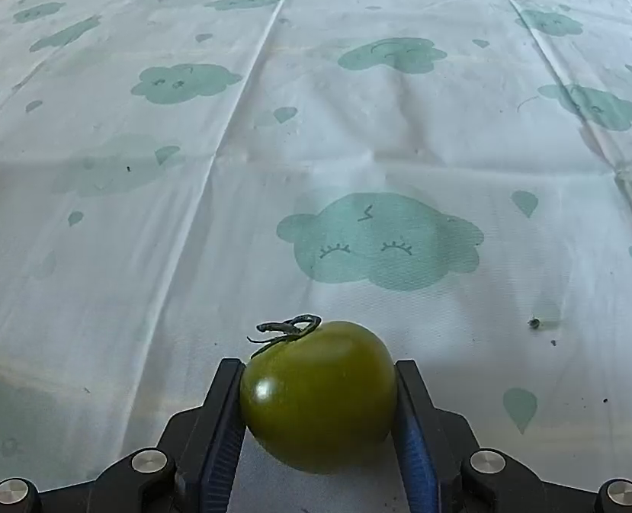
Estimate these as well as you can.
1. Find the real distance, not the image one, between point (420, 492) and the green tomato located at (317, 393). In cm, please.
roughly 3.0 cm
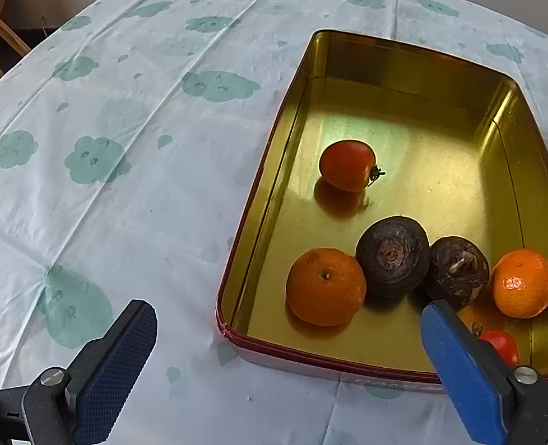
2. Find the real distance, not the image one, between the gold rectangular tin located at (409, 90) and the worktop located at (123, 141). In cm, please.
roughly 23.2 cm
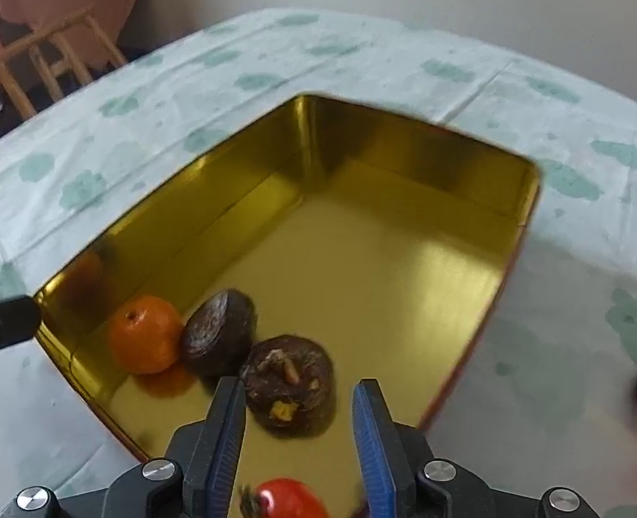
3. Find the real distance, not the image one, between point (523, 137) and the dark brown fruit located at (220, 333). In cm, please.
roughly 29.3 cm
